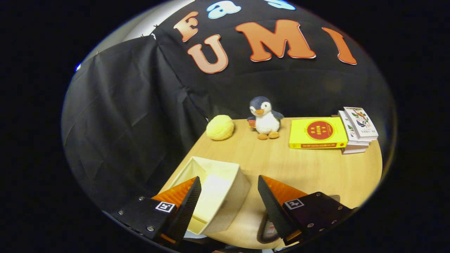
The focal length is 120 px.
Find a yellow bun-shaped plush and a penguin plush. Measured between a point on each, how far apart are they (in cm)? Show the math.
Yellow bun-shaped plush: pixel (220, 125), depth ≈ 59.2 cm
Penguin plush: pixel (266, 117), depth ≈ 48.8 cm
Difference across the image ≈ 20.9 cm
Depth difference = 59.2 − 48.8 = 10.4 cm
Straight-line distance = √(difference across the image² + depth difference²) = √(20.9² + 10.4²) = 23.3 cm
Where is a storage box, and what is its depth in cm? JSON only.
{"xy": [233, 192], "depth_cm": 25.1}
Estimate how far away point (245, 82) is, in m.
0.655
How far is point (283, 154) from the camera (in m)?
0.426
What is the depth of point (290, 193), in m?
0.085
